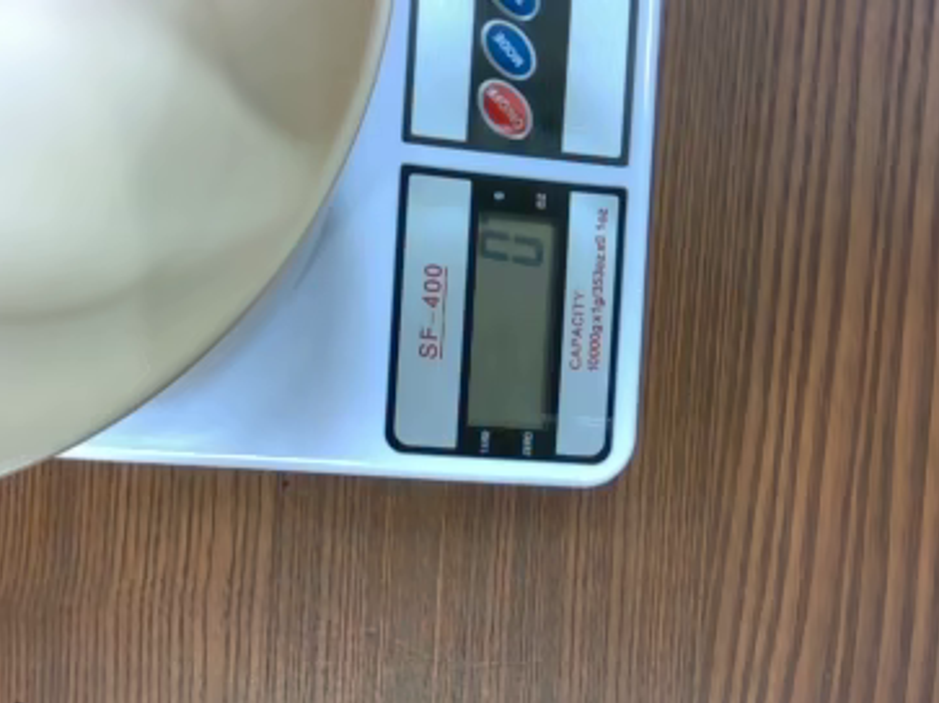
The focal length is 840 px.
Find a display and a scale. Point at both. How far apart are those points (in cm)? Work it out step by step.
Display: at (508, 383), depth ≈ 20.3 cm
Scale: at (428, 357), depth ≈ 20.0 cm
Offset across the image ≈ 2.0 cm
Depth offset = 20.3 − 20.0 = 0.3 cm
Distance = √(offset across the image² + depth offset²) = √(2.0² + 0.3²) = 2.0 cm
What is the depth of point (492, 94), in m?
0.200
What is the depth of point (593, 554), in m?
0.223
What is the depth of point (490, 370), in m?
0.202
